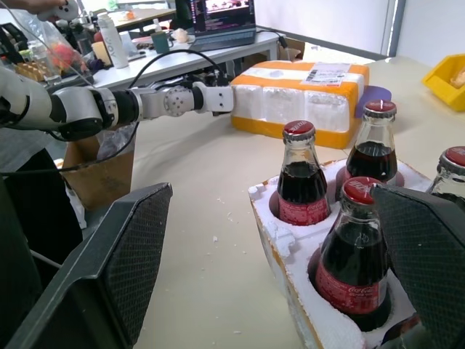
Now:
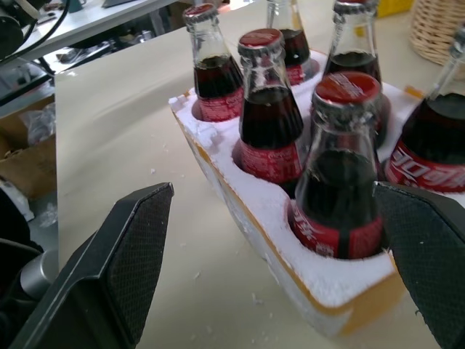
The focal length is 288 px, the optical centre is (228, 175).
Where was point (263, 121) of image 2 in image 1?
[350, 259]
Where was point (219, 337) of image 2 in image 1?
out of view
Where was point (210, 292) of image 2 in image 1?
out of view
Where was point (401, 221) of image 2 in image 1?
on the gripper
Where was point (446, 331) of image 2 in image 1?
on the gripper
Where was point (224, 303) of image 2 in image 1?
out of view
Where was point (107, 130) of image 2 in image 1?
[177, 183]
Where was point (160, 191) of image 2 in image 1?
on the gripper
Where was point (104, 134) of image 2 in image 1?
[174, 186]
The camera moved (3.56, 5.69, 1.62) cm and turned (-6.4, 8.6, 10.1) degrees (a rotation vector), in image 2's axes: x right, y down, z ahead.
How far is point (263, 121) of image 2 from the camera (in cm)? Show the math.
Same point in image 1: (350, 259)
Lens distortion: small
Corrected for the turn = (350, 259) rotated by (6.4, -8.6, -10.1) degrees = (309, 205)
Shift in y = 205 - 121 = 84 px
Pixels from centre = 205 - 175 = 30 px
Depth = (focal length * move down - pixels from centre * move ahead) / shift = (288 * 5.69 - 30 * 1.62) / 84 = (1638.72 - 48.6) / 84 = 1590.12 / 84 = 18.9 cm
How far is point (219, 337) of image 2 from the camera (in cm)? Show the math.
Same point in image 1: out of view, so can't triangulate
Depth by eye ~ 23.0 cm
